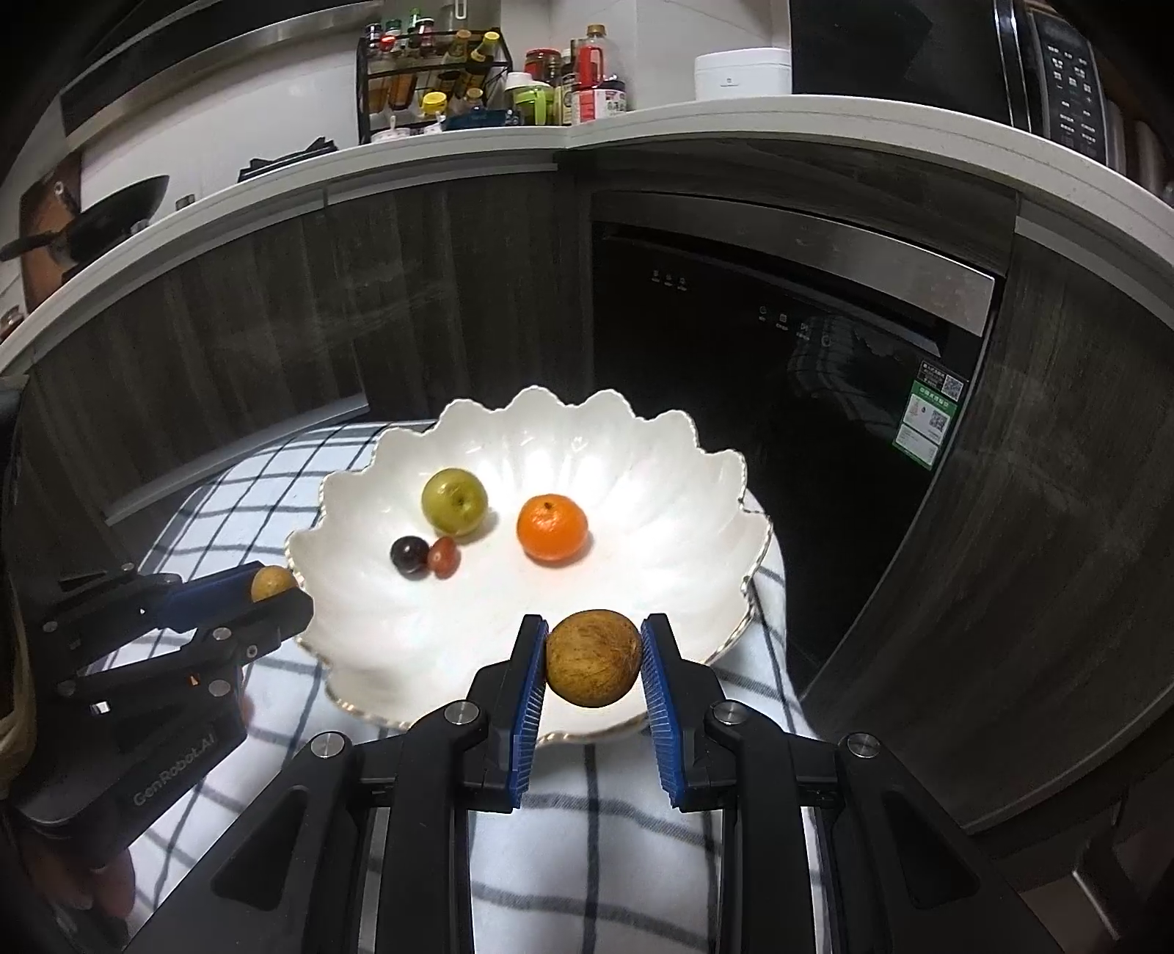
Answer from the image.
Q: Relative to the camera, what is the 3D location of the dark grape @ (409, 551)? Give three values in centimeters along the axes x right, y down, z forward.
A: -12.2, 3.0, 28.3
